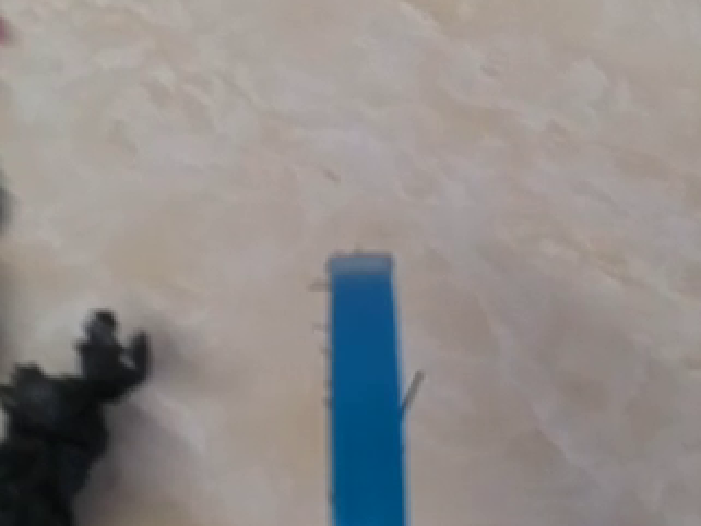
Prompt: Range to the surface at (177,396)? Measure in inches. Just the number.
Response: 10.7

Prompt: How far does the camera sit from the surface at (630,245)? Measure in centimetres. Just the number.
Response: 32.0

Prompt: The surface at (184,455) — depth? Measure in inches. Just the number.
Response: 10.4

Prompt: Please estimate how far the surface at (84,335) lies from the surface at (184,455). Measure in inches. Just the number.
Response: 1.6

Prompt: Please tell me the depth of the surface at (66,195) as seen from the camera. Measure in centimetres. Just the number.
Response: 29.1

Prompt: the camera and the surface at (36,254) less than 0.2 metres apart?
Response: no

